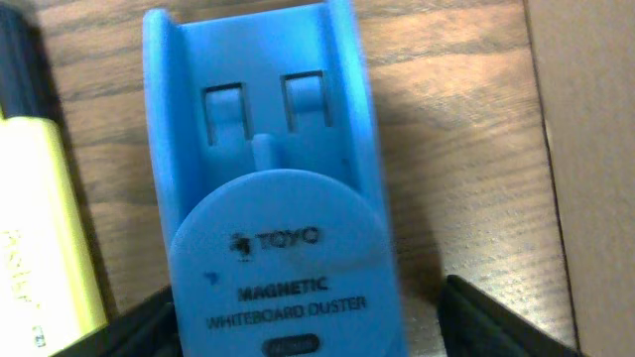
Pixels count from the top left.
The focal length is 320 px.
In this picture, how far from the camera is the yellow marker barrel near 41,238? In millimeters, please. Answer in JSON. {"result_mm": 84}
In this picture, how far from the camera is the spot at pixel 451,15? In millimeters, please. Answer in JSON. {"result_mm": 100}
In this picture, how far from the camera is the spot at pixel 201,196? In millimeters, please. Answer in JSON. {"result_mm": 84}
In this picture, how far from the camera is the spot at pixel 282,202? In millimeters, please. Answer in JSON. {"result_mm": 66}
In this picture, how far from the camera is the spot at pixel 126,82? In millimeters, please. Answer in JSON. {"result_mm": 99}
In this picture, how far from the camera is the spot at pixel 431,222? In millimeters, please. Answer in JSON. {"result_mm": 99}
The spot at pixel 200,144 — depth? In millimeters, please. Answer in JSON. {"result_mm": 87}
